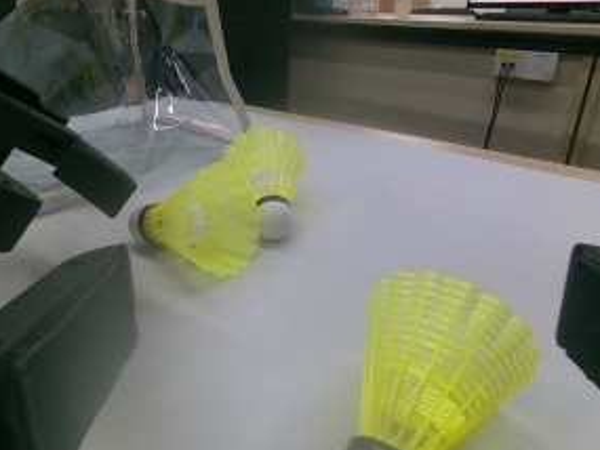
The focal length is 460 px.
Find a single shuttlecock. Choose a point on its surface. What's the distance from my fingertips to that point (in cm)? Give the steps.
Where the fingertips would meet: pixel (341, 257), depth ~ 11.2 cm
Single shuttlecock: pixel (436, 371), depth ~ 14.7 cm
Ahead = object depth - fingertip depth = 14.7 - 11.2 = 3.5 cm
Right of the fingertips ~ 3.4 cm
Down from the fingertips ~ 3.9 cm
Distance = sqrt(ahead**2 + right**2 + down**2) = sqrt(3.5**2 + 3.4**2 + 3.9**2) = 6.2 cm
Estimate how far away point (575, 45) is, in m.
1.17
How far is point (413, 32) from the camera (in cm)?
142.0
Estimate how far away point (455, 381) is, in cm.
14.7
